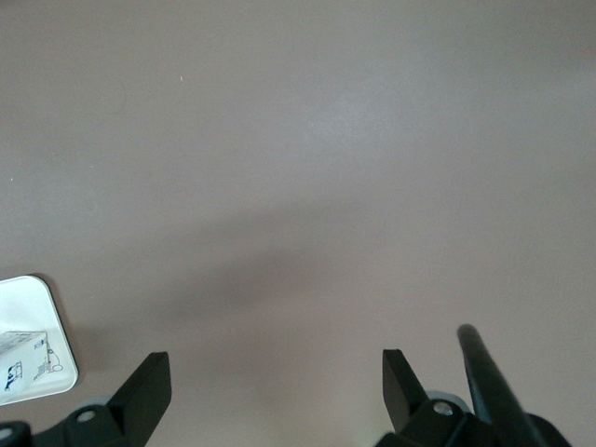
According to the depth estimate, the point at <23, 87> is 558 mm from the camera.
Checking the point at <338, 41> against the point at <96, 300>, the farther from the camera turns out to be the point at <96, 300>.
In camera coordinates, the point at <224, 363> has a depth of 636 mm.
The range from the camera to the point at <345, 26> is 531 mm.
